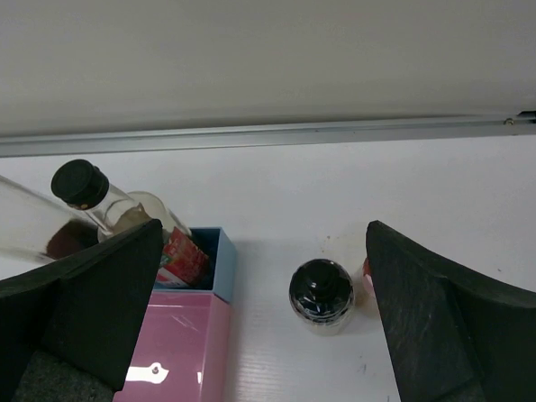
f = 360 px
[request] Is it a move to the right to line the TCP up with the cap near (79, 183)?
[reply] no
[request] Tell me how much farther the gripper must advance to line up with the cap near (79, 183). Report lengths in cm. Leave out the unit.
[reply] 7
